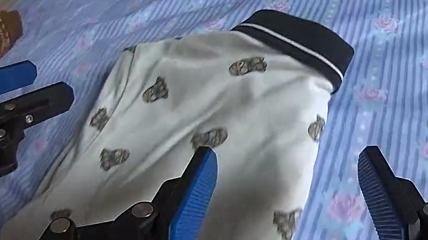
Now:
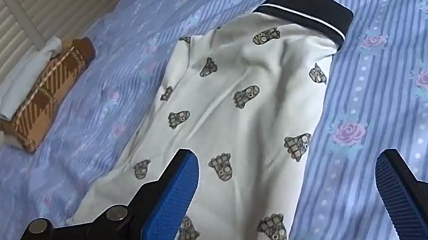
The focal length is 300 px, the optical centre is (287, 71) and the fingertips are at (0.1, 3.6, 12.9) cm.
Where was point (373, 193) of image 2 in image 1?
out of view
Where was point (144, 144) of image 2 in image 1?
[66, 182]
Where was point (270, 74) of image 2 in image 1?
[249, 118]
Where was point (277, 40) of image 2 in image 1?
[261, 75]
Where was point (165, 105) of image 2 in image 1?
[97, 136]
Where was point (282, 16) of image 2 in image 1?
[271, 43]
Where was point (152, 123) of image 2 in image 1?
[79, 158]
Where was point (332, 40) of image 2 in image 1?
[332, 84]
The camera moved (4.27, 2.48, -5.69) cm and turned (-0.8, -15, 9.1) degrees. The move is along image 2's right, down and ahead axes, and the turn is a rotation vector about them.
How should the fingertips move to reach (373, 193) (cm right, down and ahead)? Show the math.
In image 1: out of view, so can't triangulate
Depth: about 16.3 cm
Right of the camera: about 5.1 cm
Down from the camera: about 7.3 cm
Offset = (right, down, depth) - fingertips = (5.1, 7.3, 16.3) - (0.1, 3.6, 12.9) = (5.0, 3.7, 3.4) cm
Is that point where the fingertips would close? no
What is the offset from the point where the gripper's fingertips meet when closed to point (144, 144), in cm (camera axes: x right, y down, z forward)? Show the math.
In image 1: (66, 182)
Lens distortion: too large to triangulate
Depth: about 23.8 cm
Right of the camera: about -12.7 cm
Down from the camera: about 6.4 cm
Offset = (right, down, depth) - fingertips = (-12.7, 6.4, 23.8) - (0.1, 3.6, 12.9) = (-12.8, 2.8, 10.9) cm
Is that point where the fingertips would close? no
